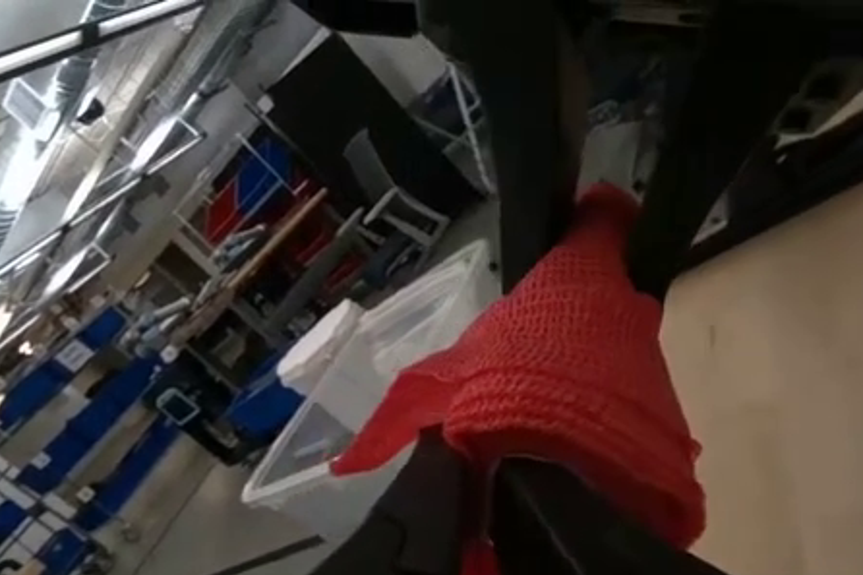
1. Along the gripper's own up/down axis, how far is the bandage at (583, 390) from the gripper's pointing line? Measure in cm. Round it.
2 cm up
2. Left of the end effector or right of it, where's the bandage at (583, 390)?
right
